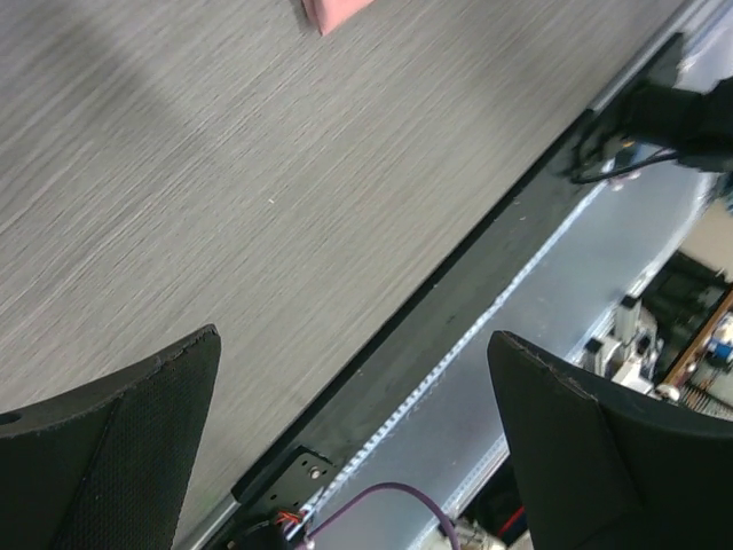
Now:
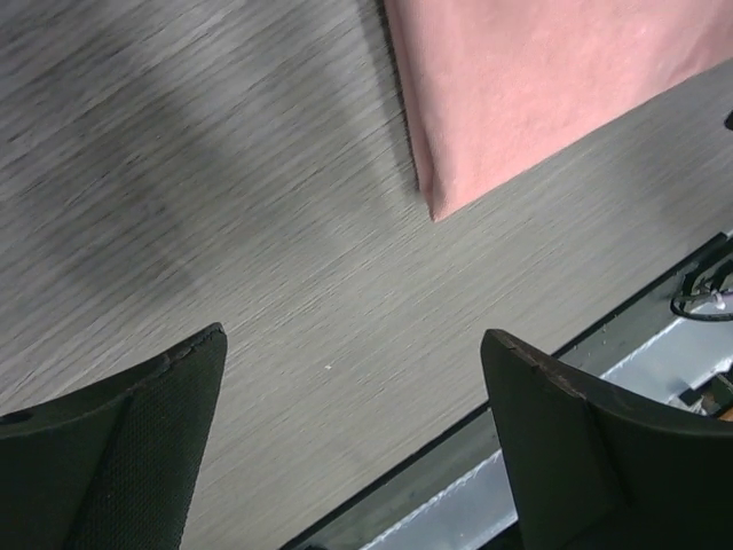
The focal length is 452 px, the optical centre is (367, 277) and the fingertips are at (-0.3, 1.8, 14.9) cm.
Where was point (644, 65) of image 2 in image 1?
out of view
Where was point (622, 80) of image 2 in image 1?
out of view
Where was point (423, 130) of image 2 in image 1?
out of view
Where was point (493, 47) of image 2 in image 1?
out of view
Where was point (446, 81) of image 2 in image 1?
out of view
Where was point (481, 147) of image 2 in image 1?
out of view
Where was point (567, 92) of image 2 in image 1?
out of view
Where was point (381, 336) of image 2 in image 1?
[312, 171]
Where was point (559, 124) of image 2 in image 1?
out of view
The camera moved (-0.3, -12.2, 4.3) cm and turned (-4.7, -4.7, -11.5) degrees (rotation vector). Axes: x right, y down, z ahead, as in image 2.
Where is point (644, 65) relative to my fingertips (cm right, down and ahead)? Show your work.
In image 1: out of view, so can't triangulate
Depth by eye ≈ 16.5 cm
Right of the camera ≈ 10.3 cm
Down from the camera ≈ -7.9 cm
Offset = (right, down, depth) - fingertips = (10.3, -7.9, 16.5) - (-0.3, 1.8, 14.9) = (10.6, -9.7, 1.6) cm
Between the fingers? no
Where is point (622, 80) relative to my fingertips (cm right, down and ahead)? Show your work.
In image 1: out of view, so can't triangulate
Depth by eye ≈ 16.5 cm
Right of the camera ≈ 9.5 cm
Down from the camera ≈ -7.3 cm
Offset = (right, down, depth) - fingertips = (9.5, -7.3, 16.5) - (-0.3, 1.8, 14.9) = (9.8, -9.1, 1.6) cm
Between the fingers? no
